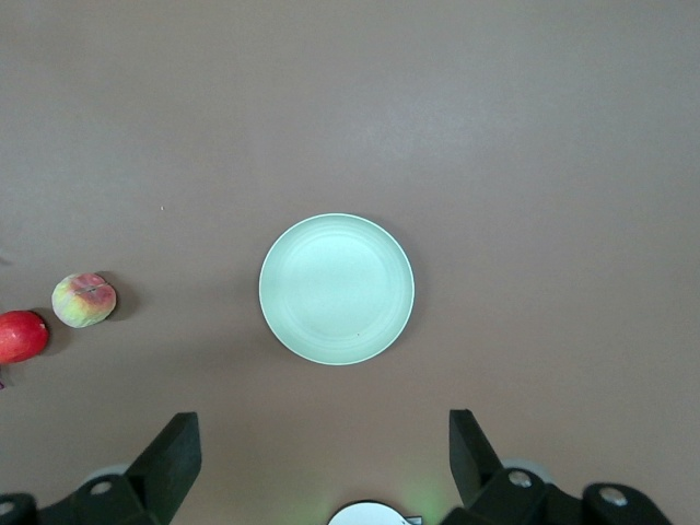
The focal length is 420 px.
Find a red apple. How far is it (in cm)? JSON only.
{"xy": [23, 328], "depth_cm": 60.1}
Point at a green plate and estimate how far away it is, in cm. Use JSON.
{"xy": [336, 276], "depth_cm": 62.6}
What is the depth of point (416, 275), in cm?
63.1
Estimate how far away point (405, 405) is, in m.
0.667
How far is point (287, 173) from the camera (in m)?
0.611
